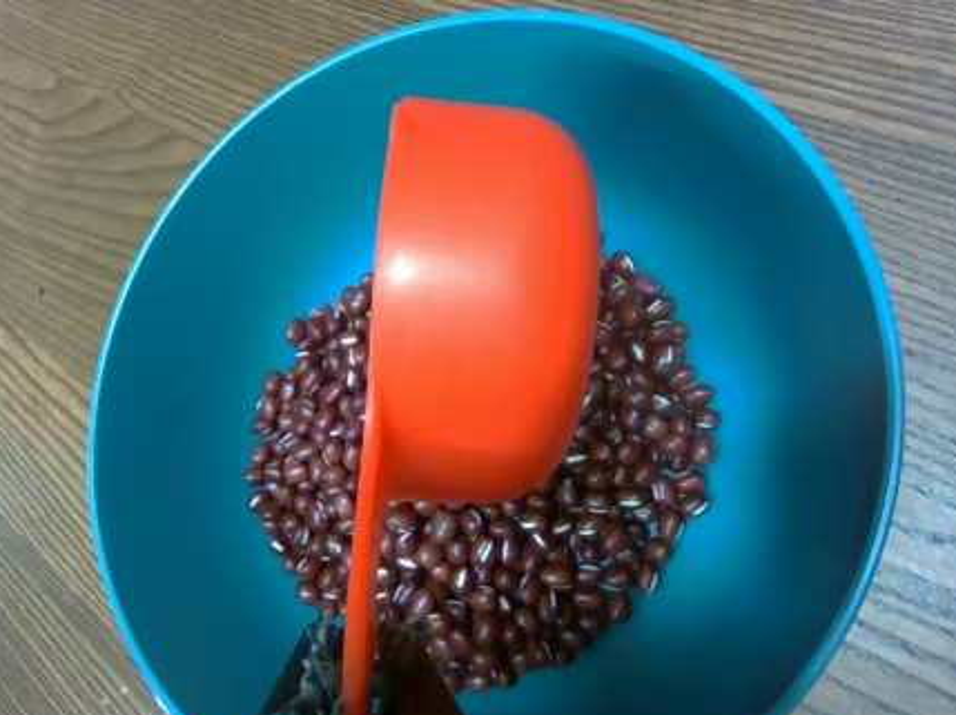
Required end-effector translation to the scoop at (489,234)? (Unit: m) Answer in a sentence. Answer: To touch the scoop at (489,234), the robot must shift its gripper 0.014 m right, 0.052 m up and 0.020 m forward.
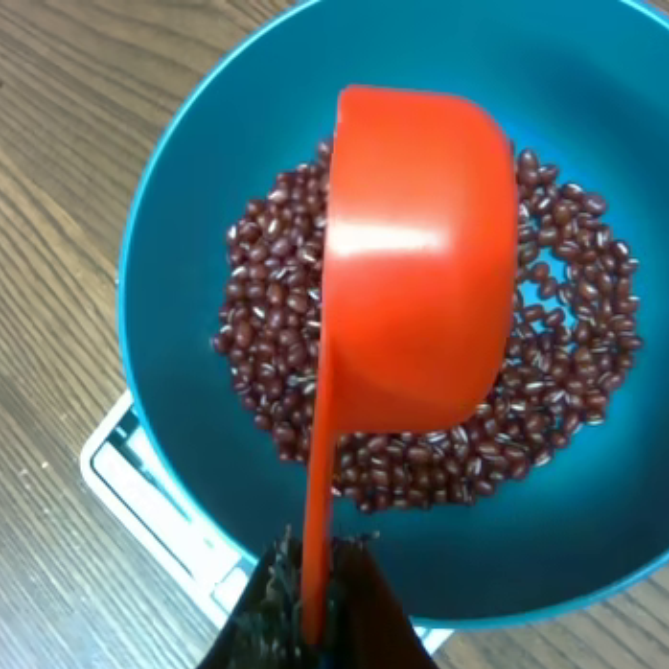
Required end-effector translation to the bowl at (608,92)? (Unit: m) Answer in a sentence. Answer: To touch the bowl at (608,92), the robot must shift its gripper 0.077 m right, 0.063 m up and 0.117 m forward.
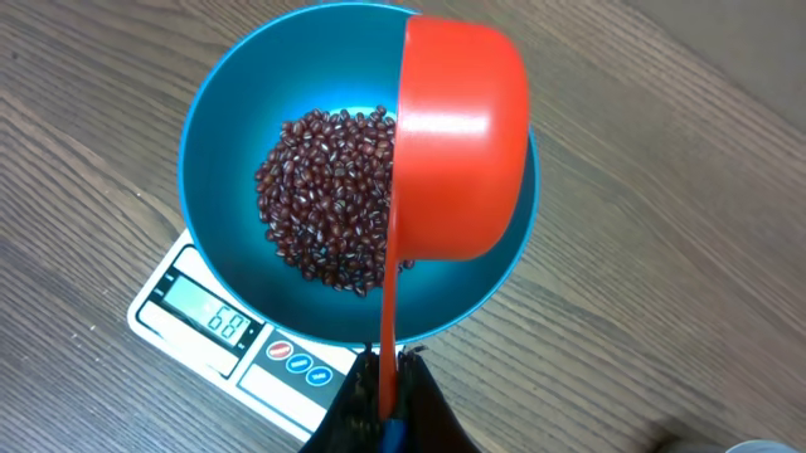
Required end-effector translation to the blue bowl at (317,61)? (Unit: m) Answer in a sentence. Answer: To touch the blue bowl at (317,61), the robot must shift its gripper 0.046 m left, 0.060 m up and 0.168 m forward.
